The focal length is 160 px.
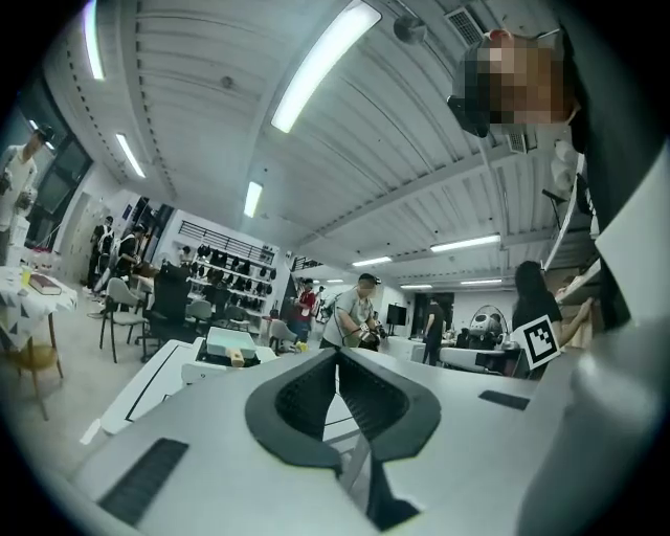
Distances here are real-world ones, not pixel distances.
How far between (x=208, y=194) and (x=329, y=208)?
2.917m

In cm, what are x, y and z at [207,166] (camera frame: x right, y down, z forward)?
(-242.3, -191.9, 215.7)

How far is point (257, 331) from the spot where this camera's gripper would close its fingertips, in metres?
4.488

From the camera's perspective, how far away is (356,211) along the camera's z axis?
9.227ft

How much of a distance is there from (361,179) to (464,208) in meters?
1.692

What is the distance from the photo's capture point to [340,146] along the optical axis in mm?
1688

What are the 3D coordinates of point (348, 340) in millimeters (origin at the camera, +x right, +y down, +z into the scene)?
(129, 848, 1766)

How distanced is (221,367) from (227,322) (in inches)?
138.73

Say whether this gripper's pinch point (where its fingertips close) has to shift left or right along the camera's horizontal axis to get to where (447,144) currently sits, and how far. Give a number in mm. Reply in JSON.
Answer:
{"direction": "right", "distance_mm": 1212}

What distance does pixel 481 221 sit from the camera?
6.854ft

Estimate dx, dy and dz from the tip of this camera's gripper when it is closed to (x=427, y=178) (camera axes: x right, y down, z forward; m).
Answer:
(1.154, -1.221, 1.596)

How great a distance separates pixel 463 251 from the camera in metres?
3.010

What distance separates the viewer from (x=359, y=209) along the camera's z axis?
274.8 centimetres

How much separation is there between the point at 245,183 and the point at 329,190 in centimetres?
163.1

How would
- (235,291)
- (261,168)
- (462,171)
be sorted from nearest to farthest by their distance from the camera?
(462,171), (261,168), (235,291)

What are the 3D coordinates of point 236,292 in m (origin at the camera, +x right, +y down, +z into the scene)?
(-2.403, 0.560, 3.365)

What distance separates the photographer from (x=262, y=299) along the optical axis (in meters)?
3.903

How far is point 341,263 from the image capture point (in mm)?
4892

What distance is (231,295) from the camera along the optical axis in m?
3.309

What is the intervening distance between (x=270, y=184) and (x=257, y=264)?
2056mm

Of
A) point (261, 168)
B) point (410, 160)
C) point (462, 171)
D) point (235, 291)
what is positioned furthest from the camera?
point (235, 291)

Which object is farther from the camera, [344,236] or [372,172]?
[344,236]

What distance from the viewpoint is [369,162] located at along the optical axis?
6.019 feet

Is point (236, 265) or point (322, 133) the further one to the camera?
point (236, 265)

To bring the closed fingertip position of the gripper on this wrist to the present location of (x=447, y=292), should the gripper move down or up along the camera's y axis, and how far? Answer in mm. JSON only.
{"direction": "down", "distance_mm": 715}

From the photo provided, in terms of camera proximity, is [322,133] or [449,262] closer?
[322,133]

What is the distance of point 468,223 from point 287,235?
14.182ft
